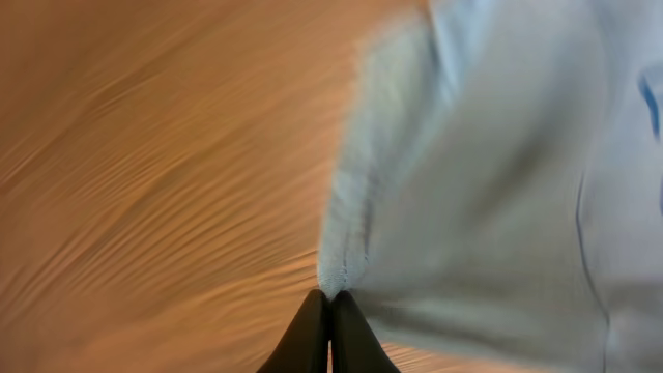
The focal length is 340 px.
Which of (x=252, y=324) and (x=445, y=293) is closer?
(x=445, y=293)

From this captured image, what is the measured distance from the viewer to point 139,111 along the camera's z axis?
0.310 metres

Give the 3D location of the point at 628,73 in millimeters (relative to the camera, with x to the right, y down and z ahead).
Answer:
(172, -64, 191)

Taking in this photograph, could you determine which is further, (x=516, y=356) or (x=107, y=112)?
(x=107, y=112)

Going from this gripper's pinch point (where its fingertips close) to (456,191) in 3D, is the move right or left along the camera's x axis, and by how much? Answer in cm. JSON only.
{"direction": "right", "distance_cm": 8.9}

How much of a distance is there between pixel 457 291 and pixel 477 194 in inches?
2.91

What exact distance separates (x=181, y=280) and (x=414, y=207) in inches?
9.34

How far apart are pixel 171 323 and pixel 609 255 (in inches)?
14.93

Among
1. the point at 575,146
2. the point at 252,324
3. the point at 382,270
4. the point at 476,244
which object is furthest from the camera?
the point at 252,324

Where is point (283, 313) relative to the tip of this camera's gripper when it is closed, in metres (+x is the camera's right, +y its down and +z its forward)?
(-0.040, 0.079, 0.203)

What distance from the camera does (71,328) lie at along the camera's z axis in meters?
0.400

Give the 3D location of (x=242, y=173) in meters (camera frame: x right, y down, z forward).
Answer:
(-0.073, -0.010, 0.286)

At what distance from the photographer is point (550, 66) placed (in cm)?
20.3

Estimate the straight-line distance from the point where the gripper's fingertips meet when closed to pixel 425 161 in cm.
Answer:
16.6

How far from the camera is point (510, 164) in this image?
22.0 cm

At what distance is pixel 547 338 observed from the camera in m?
0.231

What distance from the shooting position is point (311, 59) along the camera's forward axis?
0.250 meters

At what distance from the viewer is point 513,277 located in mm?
231

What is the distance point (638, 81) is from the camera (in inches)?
7.47

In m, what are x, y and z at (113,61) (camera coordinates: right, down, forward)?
(-0.200, -0.115, 0.309)

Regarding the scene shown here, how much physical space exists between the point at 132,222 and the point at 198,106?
0.145 meters

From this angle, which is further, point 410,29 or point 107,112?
point 107,112

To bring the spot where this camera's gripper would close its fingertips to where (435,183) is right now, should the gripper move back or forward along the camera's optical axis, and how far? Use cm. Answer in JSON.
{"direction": "forward", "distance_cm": 14.2}

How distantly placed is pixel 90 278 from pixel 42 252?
2.98 inches

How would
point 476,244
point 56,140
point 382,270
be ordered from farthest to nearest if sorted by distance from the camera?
point 56,140 → point 382,270 → point 476,244

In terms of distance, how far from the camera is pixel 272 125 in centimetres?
26.9

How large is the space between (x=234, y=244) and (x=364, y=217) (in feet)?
0.402
